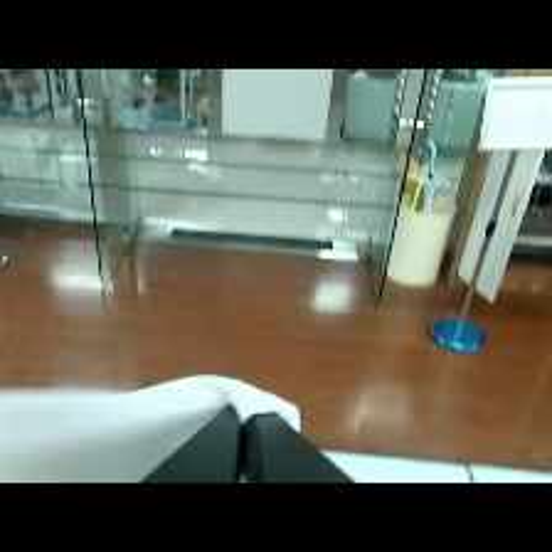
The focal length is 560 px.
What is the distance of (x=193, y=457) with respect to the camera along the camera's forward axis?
0.143 m

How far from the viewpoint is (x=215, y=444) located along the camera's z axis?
0.152 m
